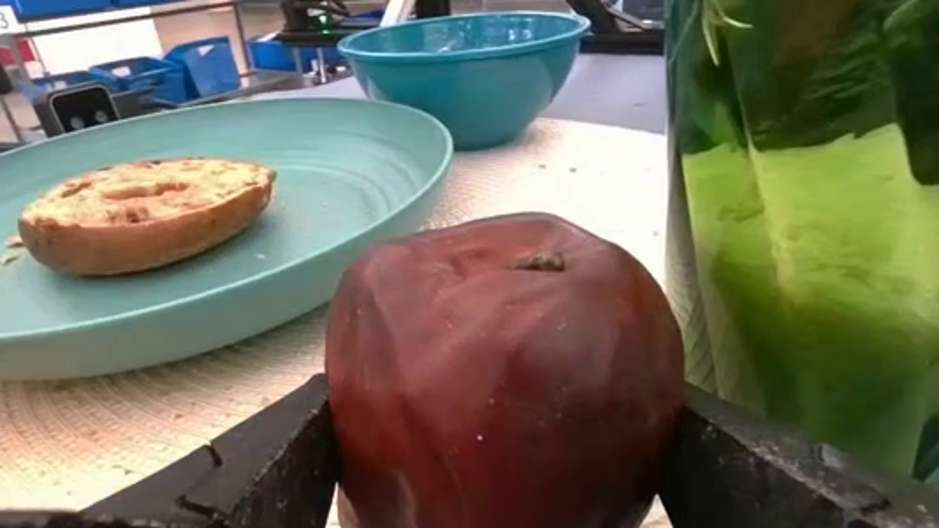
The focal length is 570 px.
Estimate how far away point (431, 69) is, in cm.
29.9
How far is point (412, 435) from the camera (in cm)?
7.6
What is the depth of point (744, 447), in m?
0.07
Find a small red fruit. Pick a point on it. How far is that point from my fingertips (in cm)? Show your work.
Where the fingertips would meet: at (489, 394), depth ≈ 10.9 cm
Small red fruit: at (502, 400), depth ≈ 7.3 cm
Ahead = object depth − fingertip depth = 7.3 − 10.9 = -3.6 cm
Right of the fingertips ≈ -0.2 cm
Down from the fingertips ≈ -0.5 cm
Total distance = √(ahead² + right² + down²) = √((-3.6)² + (-0.2)² + (-0.5)²) = 3.6 cm
